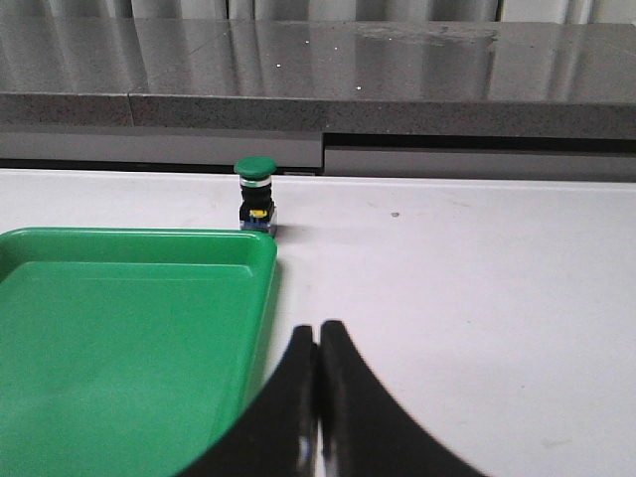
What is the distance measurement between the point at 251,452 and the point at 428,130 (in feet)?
1.724

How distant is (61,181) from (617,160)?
2.178ft

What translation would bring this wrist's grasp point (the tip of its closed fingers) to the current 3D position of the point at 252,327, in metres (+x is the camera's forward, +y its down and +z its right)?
(0.221, 0.037, -0.049)

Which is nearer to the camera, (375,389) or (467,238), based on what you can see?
(375,389)

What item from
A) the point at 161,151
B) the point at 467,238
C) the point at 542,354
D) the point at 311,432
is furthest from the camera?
the point at 161,151

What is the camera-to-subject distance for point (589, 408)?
0.303m

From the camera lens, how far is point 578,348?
348mm

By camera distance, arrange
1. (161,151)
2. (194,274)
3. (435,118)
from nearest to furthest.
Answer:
(194,274) → (435,118) → (161,151)

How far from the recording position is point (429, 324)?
14.55 inches

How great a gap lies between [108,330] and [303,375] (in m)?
0.323

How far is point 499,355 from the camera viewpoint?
13.45 inches

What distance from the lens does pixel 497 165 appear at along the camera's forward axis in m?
0.584

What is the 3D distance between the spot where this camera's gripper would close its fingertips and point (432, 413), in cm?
21.2

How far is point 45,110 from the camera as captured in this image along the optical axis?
583 millimetres

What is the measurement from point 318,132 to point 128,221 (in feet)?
0.766

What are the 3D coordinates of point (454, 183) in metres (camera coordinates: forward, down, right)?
(0.581, -0.053, 0.158)

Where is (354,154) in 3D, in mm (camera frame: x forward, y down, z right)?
(589, -89, 39)

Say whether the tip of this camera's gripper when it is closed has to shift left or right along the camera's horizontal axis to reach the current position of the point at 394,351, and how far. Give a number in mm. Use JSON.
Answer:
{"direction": "right", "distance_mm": 50}

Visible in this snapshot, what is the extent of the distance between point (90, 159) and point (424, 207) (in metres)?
0.420

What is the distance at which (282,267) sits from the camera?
436mm

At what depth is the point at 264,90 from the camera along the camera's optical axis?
0.581 meters

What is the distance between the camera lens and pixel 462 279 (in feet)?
1.368

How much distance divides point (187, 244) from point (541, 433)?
0.307 meters

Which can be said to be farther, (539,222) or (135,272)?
(539,222)

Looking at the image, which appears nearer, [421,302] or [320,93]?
[421,302]

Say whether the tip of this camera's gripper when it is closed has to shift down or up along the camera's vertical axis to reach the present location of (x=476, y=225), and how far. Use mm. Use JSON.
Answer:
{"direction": "up", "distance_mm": 35}

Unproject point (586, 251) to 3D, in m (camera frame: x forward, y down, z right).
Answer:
(0.453, 0.022, 0.244)
